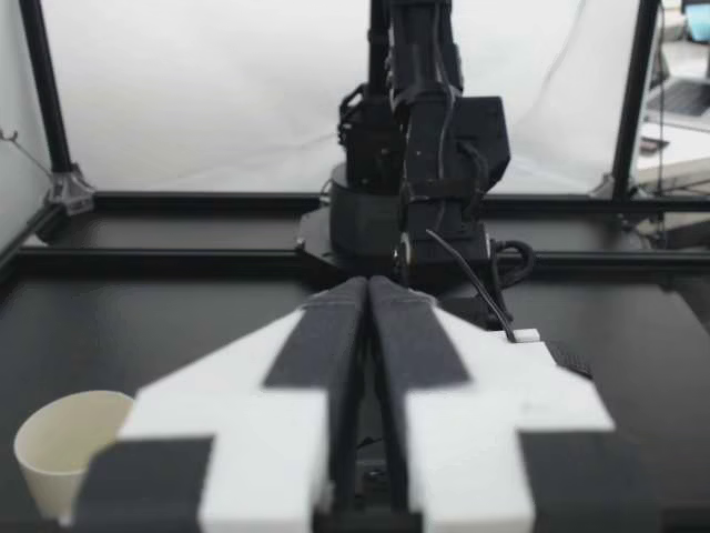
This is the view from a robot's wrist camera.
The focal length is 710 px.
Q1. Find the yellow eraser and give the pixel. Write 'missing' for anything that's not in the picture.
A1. missing

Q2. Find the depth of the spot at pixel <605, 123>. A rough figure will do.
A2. Approximately 815 millimetres.

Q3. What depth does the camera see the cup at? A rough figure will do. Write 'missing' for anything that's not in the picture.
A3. About 431 millimetres.

